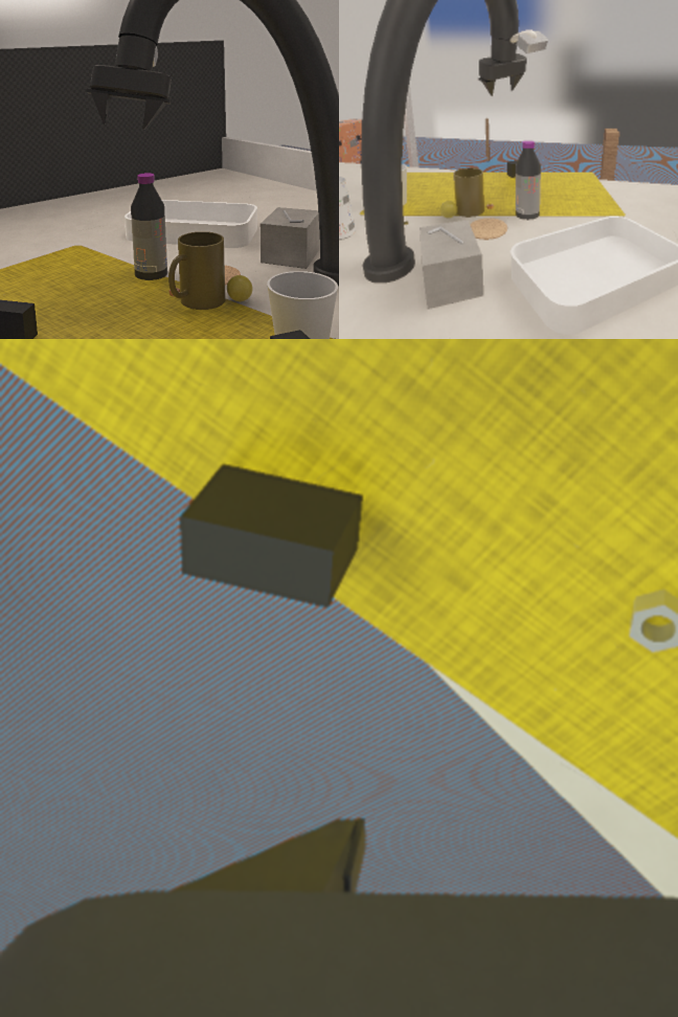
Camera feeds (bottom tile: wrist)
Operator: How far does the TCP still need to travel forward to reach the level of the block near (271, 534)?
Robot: 29.2 cm
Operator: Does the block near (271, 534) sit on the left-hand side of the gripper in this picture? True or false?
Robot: True
